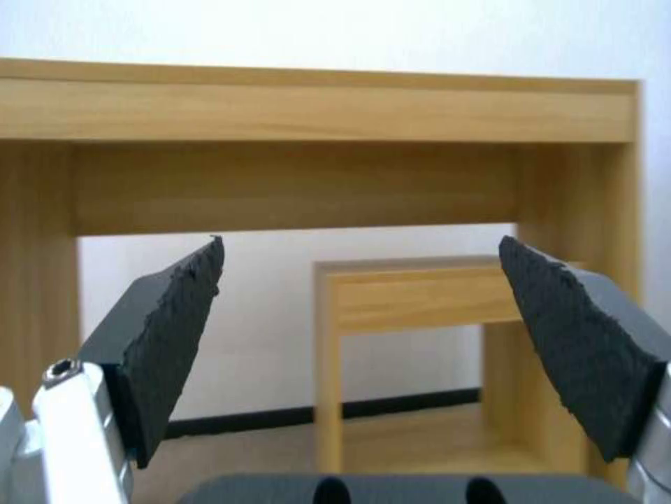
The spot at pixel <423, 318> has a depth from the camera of 60 cm.
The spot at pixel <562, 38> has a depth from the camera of 125 cm.
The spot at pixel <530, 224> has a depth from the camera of 85 cm.
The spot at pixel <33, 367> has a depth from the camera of 71 cm.
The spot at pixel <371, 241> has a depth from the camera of 121 cm.
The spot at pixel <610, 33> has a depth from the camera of 126 cm.
